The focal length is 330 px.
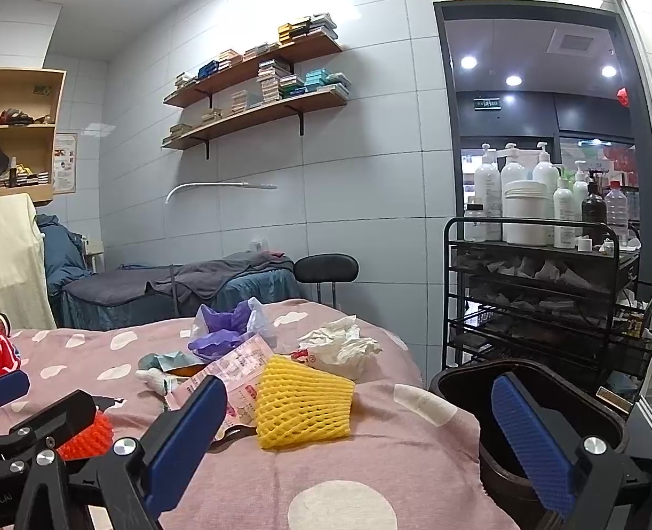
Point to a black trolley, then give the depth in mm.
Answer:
(545, 303), 611 mm

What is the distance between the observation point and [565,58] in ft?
7.464

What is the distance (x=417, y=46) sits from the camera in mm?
1261

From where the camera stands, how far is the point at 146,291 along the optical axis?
116.7cm

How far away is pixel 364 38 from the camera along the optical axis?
136.2cm

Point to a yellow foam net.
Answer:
(302,404)

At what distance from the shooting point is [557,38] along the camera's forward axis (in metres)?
1.966

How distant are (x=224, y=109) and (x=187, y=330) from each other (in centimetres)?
161.2

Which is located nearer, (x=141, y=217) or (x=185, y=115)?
(x=185, y=115)

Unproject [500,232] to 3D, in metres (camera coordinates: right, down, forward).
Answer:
(0.489, -0.098, 0.832)

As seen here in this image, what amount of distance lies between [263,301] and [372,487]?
3.765 ft

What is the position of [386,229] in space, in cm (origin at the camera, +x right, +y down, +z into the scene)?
(27.3, -16.1, 147.2)

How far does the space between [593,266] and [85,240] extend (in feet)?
10.800

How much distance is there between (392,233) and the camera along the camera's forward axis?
146.0 cm

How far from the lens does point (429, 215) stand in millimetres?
1376

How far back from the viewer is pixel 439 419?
11.09 inches

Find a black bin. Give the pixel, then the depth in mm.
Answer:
[589, 409], 309 mm

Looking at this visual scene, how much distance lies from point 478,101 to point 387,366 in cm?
444.9

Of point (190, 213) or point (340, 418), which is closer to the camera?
point (340, 418)

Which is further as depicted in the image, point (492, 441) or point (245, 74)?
point (245, 74)
